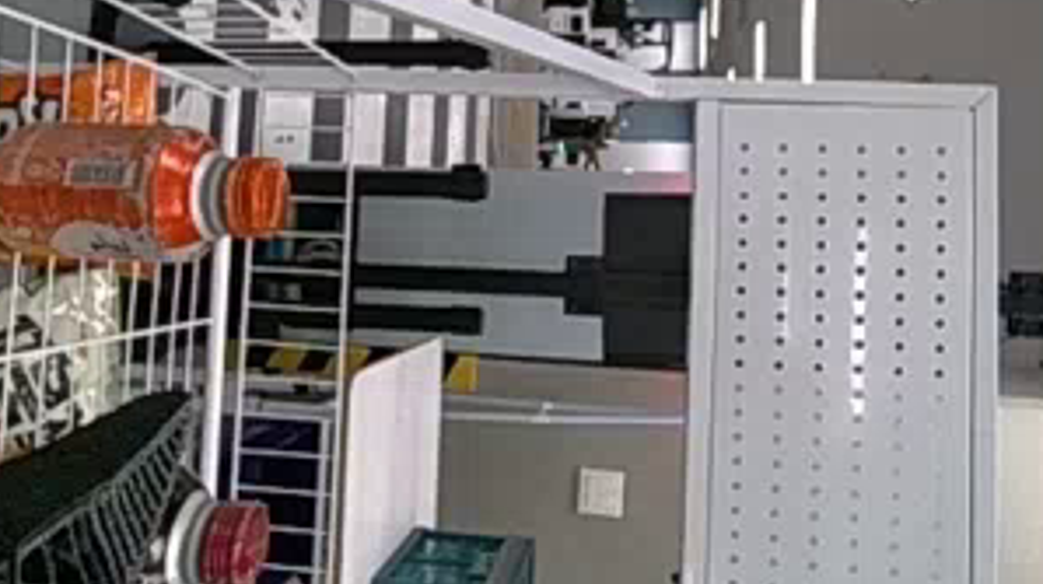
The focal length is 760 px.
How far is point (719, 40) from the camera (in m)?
6.948
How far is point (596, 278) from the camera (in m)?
1.391
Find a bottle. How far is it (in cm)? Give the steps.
Pixel: (99, 190)
Edge pixels: (135, 261), (140, 128)
Apparent size = √((140 − 135)² + (261 − 128)²) = 133 px
Real size ≈ 6.1 cm
Depth = focal length × real size / apparent size = 760 × 6.1 / 133 = 34.9 cm
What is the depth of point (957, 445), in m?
0.482
